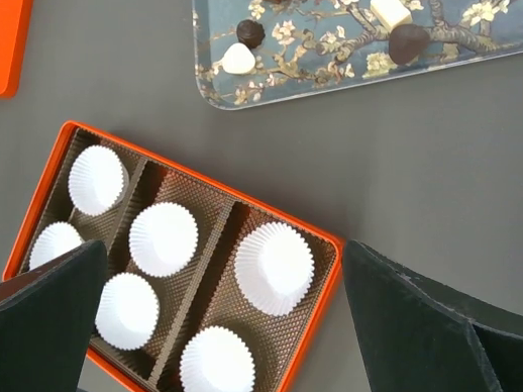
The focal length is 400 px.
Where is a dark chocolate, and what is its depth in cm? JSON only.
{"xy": [249, 31], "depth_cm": 39.3}
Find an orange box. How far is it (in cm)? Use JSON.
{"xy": [119, 377], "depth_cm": 36.0}
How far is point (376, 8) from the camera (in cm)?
34.8
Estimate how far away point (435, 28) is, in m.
0.34
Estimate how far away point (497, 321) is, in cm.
7.7
